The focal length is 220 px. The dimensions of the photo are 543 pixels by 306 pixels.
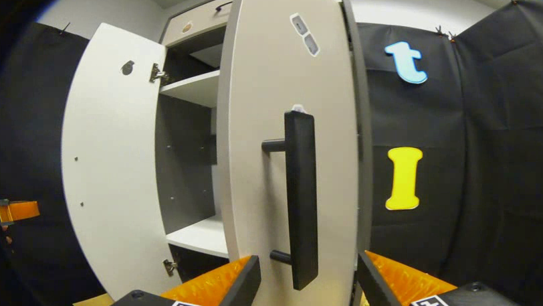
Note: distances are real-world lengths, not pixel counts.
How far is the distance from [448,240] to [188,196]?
1142 mm

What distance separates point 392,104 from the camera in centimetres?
79.5

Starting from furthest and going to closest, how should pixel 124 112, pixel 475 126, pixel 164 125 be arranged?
1. pixel 475 126
2. pixel 164 125
3. pixel 124 112

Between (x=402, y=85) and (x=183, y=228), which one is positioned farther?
(x=402, y=85)

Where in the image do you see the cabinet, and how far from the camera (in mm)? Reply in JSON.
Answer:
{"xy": [186, 136], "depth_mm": 619}

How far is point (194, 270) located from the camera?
557 millimetres

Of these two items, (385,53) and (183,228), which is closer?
(183,228)

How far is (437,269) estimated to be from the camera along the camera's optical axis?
0.683 m

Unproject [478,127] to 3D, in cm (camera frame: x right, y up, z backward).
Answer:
(90.3, 14.7, -60.5)

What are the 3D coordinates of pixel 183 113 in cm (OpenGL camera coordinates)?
(-27.1, 13.7, -60.5)

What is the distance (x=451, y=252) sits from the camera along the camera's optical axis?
66.2cm

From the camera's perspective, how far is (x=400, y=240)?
76.3cm

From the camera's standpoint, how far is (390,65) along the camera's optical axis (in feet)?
2.616

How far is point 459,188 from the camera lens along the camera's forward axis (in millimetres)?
679

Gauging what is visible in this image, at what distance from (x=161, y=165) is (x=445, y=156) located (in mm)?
1067

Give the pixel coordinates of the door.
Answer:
(290, 170)

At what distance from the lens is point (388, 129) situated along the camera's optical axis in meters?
0.799

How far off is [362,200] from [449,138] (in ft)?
2.541

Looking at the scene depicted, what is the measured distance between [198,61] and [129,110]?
0.344 meters
